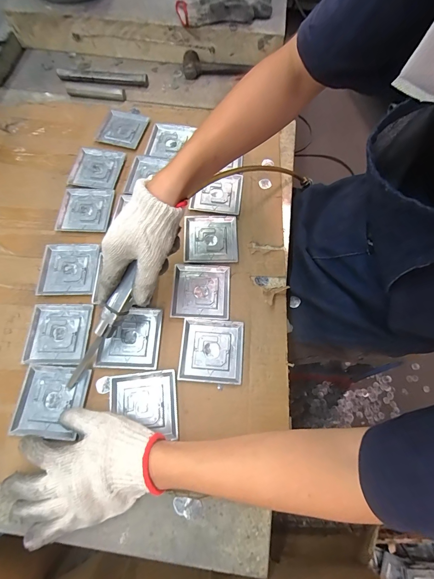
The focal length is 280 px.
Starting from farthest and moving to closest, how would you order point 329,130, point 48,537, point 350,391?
1. point 329,130
2. point 350,391
3. point 48,537

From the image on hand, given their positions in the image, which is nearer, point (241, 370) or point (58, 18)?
point (241, 370)

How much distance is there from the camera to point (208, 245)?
0.474 m

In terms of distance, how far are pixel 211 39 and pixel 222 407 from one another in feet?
2.340

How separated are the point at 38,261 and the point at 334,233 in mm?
502

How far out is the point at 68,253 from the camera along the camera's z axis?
47.0cm

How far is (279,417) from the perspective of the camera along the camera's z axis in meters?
0.387

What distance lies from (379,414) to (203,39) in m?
1.249

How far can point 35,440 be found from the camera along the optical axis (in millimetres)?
347

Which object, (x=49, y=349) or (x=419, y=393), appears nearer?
(x=49, y=349)

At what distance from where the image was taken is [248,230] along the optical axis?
489mm

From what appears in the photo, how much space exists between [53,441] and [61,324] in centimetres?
15.9

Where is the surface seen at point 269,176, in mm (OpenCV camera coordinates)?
(98, -211, 520)

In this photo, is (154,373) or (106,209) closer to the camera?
(154,373)

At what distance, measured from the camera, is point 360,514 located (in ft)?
0.759

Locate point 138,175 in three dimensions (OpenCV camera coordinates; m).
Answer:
(-0.148, -0.214, 0.527)

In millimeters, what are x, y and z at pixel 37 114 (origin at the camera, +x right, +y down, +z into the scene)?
(-383, -371, 596)

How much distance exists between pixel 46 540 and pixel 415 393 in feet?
3.984

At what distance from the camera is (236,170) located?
0.409 meters

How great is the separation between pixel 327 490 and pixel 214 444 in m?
0.122

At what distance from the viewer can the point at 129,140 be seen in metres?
0.556

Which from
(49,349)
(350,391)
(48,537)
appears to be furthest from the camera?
(350,391)

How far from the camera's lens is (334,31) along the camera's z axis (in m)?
0.277
